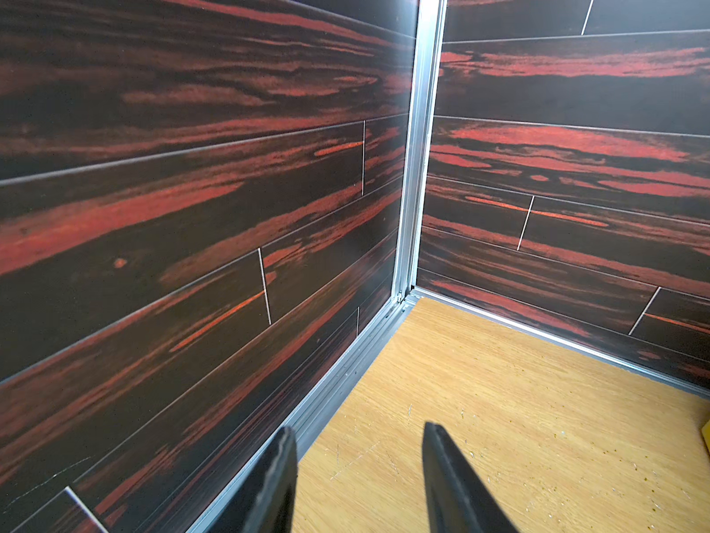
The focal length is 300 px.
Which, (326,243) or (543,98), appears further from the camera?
(543,98)

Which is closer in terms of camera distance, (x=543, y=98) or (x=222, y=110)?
(x=222, y=110)

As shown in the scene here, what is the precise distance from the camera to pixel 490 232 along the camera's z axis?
615 millimetres

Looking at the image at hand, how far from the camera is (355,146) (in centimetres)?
44.8

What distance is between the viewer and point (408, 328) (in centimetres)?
62.5

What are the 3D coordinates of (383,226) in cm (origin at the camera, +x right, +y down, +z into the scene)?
(5.8, -7.6, 60.7)

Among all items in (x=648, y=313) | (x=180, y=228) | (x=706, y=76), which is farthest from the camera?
(x=648, y=313)

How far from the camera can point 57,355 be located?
21.3cm

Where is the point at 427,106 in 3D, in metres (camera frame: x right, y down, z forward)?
(0.139, -0.286, 0.573)

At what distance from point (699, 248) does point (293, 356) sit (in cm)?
63.5

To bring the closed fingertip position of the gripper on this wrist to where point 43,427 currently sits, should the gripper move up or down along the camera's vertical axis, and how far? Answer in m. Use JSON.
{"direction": "down", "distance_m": 0.058}

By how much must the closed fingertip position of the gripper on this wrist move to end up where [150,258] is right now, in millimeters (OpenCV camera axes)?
(-170, -58, 154)

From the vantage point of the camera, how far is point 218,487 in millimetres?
398

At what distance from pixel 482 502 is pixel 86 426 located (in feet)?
1.023

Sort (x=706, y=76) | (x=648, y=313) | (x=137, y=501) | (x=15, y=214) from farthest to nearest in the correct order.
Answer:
(x=648, y=313) → (x=706, y=76) → (x=137, y=501) → (x=15, y=214)

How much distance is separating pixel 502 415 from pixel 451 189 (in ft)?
1.318

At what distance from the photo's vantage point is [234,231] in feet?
1.021

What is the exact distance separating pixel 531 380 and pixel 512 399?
0.062 meters

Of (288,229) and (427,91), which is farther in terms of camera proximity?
(427,91)

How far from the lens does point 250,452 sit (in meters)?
0.440

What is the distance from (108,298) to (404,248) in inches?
22.35

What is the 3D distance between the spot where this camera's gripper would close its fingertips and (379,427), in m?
0.396

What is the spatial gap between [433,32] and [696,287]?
578 millimetres

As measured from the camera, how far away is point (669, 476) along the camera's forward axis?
395mm

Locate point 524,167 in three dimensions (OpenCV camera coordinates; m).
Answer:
(0.303, -0.165, 0.535)

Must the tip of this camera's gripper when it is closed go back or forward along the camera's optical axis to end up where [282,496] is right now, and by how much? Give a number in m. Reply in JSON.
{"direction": "back", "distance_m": 0.018}

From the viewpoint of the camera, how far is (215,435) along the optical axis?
1.208 feet
